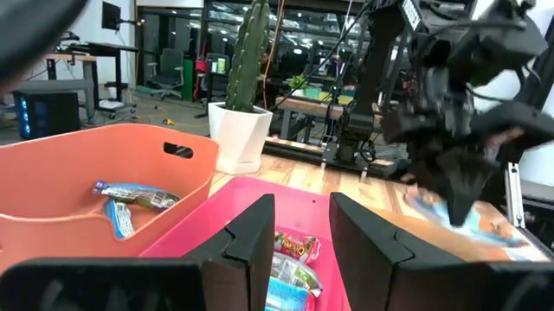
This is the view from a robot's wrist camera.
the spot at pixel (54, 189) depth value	37.6 cm
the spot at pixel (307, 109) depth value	202.1 cm
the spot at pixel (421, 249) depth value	6.3 cm
